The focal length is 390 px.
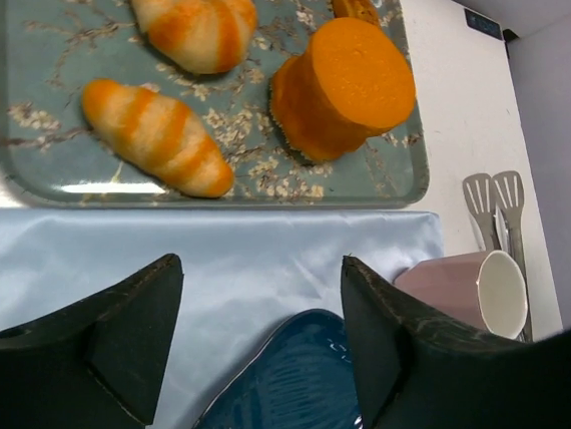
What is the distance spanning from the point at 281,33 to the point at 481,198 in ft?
1.228

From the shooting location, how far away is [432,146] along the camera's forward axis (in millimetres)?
538

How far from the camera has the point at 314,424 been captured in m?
0.348

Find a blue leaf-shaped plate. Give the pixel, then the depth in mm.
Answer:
(292, 398), 341 mm

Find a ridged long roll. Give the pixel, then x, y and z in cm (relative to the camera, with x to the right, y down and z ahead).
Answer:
(156,137), at (-9.6, -5.7, 29.1)

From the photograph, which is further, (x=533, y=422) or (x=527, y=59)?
(x=527, y=59)

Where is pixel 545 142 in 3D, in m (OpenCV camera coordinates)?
(0.471, -0.129, 0.721)

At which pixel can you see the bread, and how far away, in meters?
(193, 18), 0.312 meters

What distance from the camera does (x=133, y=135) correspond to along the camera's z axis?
0.938 feet

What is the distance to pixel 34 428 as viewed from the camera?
2.43 inches

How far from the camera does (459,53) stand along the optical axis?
2.047 feet

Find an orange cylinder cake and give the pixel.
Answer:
[342, 87]

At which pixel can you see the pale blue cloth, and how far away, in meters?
[262,237], 0.362 meters

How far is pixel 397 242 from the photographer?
0.459 meters

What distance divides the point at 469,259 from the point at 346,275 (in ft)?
0.947

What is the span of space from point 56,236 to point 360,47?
0.294m

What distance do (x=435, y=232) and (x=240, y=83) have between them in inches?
11.56

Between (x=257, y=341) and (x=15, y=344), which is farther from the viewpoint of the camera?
(x=257, y=341)

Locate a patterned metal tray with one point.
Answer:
[21, 167]

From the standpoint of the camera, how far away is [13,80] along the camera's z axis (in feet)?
0.904

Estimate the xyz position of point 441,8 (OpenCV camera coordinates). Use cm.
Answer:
(24.2, -31.9, 61.7)

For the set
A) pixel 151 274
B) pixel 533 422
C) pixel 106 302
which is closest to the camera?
pixel 533 422

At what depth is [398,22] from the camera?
523 millimetres
